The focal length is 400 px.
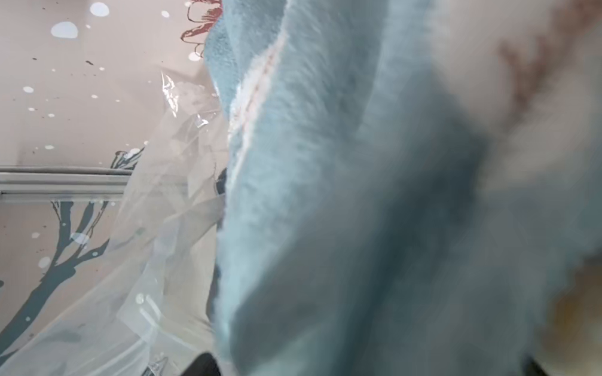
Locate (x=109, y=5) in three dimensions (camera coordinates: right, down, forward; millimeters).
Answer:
(-262, -240, 579)

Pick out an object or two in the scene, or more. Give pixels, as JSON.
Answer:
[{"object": "blue blanket", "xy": [340, 160]}]

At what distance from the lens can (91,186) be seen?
883mm

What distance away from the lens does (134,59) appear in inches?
26.15

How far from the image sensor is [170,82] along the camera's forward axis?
0.693m

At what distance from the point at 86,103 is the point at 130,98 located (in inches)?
2.71

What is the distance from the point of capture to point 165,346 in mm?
319

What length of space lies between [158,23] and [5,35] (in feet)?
0.636

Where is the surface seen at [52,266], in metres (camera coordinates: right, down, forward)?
(-0.441, 0.125, 0.816)

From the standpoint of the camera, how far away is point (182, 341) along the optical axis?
12.76 inches

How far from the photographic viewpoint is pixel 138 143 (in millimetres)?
840

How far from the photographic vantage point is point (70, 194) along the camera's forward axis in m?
0.873

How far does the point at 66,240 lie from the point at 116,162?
0.524 ft

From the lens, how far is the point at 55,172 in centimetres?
85.6
